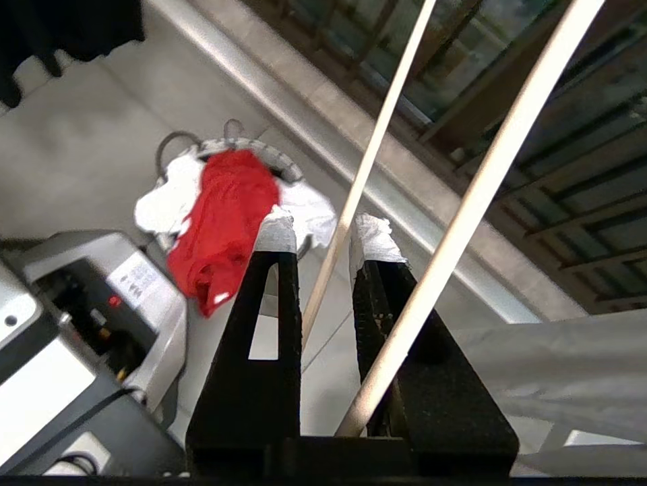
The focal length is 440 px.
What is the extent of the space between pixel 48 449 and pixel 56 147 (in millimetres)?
1238

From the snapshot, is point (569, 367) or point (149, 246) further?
point (149, 246)

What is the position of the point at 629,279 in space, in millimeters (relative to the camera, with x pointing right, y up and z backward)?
(798, -95, -1215)

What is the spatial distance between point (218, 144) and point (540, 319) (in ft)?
3.400

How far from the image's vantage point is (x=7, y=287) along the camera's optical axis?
367mm

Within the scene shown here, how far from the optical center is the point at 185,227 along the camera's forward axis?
103.7 cm

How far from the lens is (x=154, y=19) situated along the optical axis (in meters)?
1.474

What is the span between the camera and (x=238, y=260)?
1009 millimetres

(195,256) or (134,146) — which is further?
(134,146)

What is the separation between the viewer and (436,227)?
1.387 meters

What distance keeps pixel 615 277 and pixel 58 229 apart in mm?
1598

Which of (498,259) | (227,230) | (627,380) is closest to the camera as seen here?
(627,380)

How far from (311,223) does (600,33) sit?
0.656 meters

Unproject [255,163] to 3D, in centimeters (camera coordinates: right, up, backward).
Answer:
(-16.8, 19.6, -107.6)

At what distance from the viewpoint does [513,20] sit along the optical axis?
86.6cm

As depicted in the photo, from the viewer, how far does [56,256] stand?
1.050m

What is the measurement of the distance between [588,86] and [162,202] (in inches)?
36.03

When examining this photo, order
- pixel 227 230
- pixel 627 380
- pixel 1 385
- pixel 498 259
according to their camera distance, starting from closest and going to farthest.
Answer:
pixel 1 385 → pixel 627 380 → pixel 227 230 → pixel 498 259

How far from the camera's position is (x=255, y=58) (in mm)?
1276

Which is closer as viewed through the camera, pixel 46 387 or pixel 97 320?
pixel 46 387

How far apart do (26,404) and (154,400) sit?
688 millimetres

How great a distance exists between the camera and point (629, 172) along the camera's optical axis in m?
0.960

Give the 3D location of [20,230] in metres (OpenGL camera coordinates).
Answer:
(-0.917, 0.038, -1.258)
